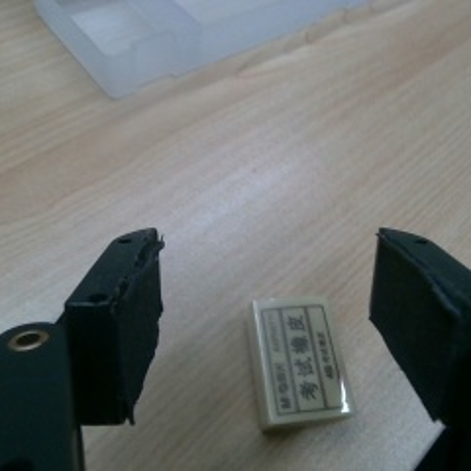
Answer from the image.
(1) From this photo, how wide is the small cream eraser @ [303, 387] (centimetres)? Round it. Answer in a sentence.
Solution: The real width of the small cream eraser @ [303, 387] is roughly 2 centimetres.
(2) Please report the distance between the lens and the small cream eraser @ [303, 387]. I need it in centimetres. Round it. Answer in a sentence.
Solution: The camera sees the small cream eraser @ [303, 387] at a depth of 11 centimetres.
